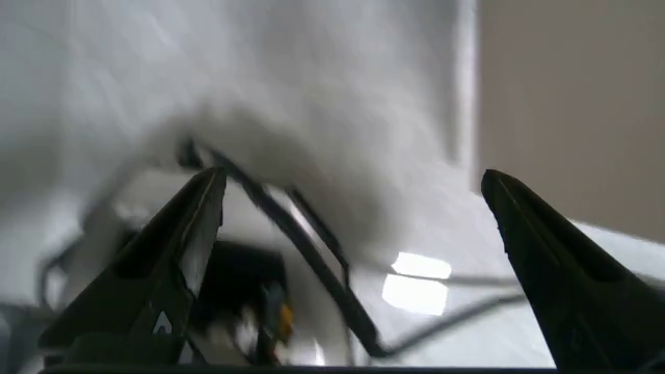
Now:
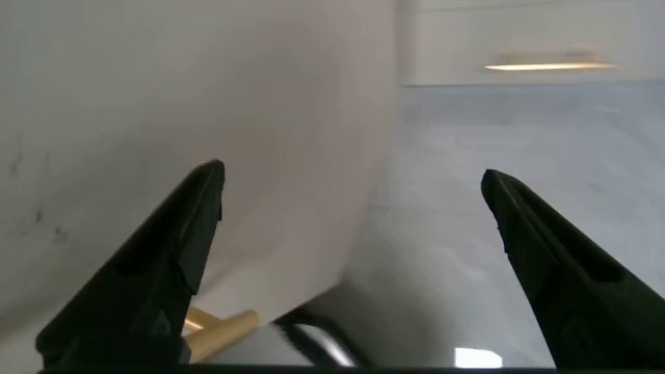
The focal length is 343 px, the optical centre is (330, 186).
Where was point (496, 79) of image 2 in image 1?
out of view
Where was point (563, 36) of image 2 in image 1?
out of view
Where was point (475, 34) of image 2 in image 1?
out of view
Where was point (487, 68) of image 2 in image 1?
out of view
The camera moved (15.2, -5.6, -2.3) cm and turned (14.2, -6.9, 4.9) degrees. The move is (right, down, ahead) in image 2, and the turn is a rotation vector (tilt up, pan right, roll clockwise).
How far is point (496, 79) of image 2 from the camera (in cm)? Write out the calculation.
Same point in image 1: out of view, so can't triangulate
Depth by eye ≈ 56.0 cm
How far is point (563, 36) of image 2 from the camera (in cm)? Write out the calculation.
Same point in image 1: out of view, so can't triangulate
Depth by eye ≈ 44.4 cm
